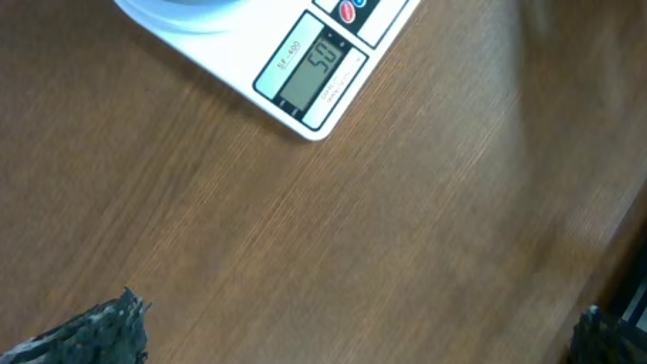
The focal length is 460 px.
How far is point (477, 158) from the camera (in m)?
0.357
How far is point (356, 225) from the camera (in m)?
0.342
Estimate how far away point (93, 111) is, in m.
0.321
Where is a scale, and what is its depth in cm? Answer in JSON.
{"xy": [295, 39], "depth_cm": 32.0}
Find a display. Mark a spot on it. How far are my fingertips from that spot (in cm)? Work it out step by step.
Where the fingertips would meet: at (361, 329), depth ≈ 9.5 cm
Display: at (316, 67), depth ≈ 32.4 cm
Forward = object depth - fingertip depth = 32.4 - 9.5 = 22.9 cm
Right of the fingertips ≈ -3.4 cm
Down from the fingertips ≈ -10.3 cm
Distance = √(forward² + right² + down²) = √(22.9² + (-3.4)² + (-10.3)²) = 25.3 cm
